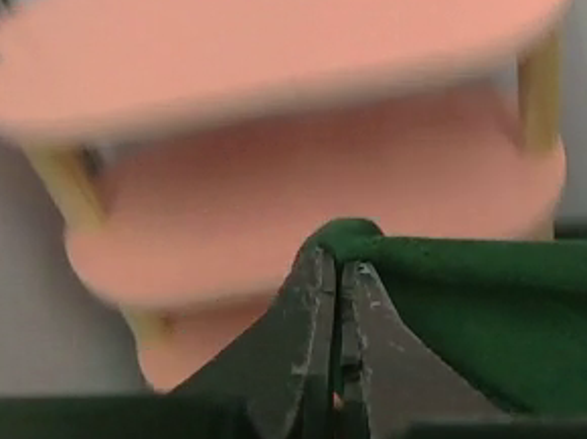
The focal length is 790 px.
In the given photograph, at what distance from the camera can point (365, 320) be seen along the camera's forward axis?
0.109 meters

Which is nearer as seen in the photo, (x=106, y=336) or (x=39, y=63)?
(x=39, y=63)

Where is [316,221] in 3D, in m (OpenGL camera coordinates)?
(0.019, -0.001, -0.622)

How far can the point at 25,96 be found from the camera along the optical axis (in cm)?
53.7

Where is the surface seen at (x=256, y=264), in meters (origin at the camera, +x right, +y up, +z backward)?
(-0.028, -0.033, -0.606)

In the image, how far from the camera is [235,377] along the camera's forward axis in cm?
9.0

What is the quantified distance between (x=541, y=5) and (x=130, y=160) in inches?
15.56

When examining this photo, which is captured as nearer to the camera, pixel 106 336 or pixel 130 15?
pixel 130 15

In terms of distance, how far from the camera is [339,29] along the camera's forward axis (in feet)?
1.672

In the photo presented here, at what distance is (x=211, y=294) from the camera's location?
597 millimetres

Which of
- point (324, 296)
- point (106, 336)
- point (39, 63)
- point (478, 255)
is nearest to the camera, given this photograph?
point (324, 296)

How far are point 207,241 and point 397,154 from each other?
0.563 feet

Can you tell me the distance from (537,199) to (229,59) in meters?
0.253

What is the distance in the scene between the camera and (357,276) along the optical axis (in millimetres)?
133

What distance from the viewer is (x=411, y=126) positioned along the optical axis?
26.57 inches

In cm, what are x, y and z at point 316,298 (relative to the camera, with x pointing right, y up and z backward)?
(0.4, -1.2, -12.0)

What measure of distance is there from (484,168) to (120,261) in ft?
0.978

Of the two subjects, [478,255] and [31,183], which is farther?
[31,183]

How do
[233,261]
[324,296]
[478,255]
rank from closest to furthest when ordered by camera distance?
[324,296]
[478,255]
[233,261]

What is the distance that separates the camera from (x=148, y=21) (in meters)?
0.575

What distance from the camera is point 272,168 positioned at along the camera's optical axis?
676 millimetres

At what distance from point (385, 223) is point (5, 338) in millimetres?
296

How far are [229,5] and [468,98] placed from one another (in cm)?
23.6
